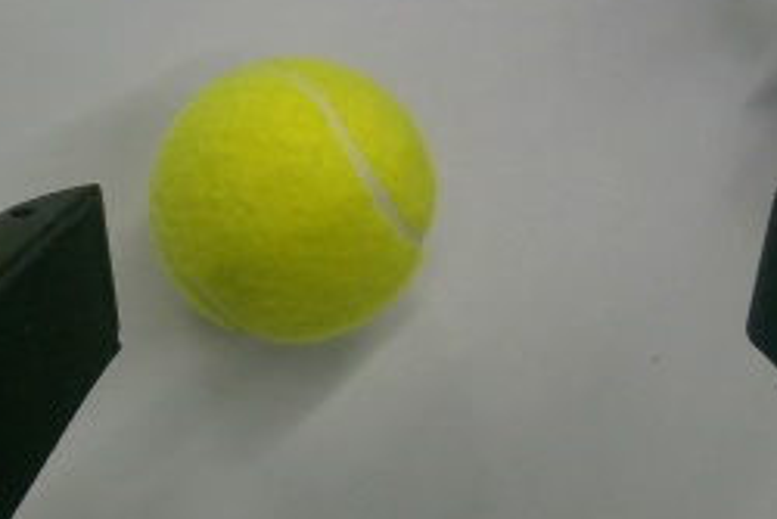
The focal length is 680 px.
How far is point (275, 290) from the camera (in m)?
0.136
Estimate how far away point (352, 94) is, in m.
0.144
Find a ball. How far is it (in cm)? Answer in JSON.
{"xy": [293, 172], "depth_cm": 13.2}
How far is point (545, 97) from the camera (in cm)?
25.0
